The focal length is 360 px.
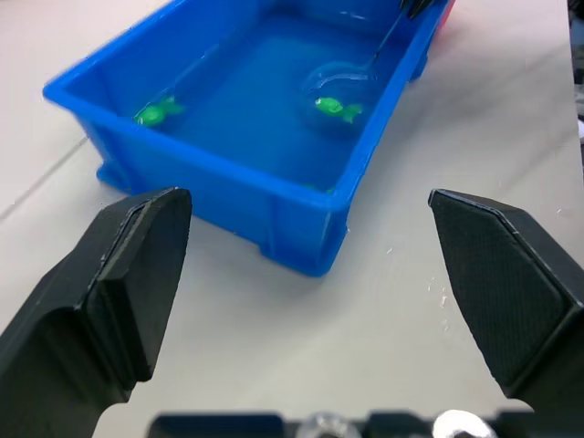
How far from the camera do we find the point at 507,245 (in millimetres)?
67

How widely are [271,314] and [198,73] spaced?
0.221 meters

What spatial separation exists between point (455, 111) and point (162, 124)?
0.824 feet

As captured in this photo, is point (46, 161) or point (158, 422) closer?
point (158, 422)

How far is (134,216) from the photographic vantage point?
0.069 meters

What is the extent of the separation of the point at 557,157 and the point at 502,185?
6.5 centimetres

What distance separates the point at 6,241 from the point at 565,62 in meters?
0.522

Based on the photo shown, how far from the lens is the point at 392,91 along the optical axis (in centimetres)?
21.5

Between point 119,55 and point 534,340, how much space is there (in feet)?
0.899

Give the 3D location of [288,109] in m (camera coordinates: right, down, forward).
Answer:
(-0.002, -0.090, 0.288)

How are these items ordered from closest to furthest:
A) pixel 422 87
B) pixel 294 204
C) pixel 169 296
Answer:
pixel 169 296
pixel 294 204
pixel 422 87

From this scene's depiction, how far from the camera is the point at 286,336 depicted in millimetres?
202

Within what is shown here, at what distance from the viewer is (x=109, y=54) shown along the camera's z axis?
23.2 cm

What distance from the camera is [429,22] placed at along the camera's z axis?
25.7 cm

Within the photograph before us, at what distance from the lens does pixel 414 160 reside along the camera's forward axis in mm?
278

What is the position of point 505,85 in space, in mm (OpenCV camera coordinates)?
(207, -130, 336)

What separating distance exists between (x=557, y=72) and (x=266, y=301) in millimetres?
370

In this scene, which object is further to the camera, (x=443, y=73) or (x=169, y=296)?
(x=443, y=73)

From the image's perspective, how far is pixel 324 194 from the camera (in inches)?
6.69

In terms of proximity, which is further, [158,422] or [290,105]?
[290,105]

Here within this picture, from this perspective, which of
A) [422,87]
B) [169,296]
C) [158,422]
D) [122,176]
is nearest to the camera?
[158,422]

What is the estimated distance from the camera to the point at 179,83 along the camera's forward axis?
0.301 meters

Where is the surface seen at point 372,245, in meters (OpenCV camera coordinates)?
(0.053, 0.017, 0.234)
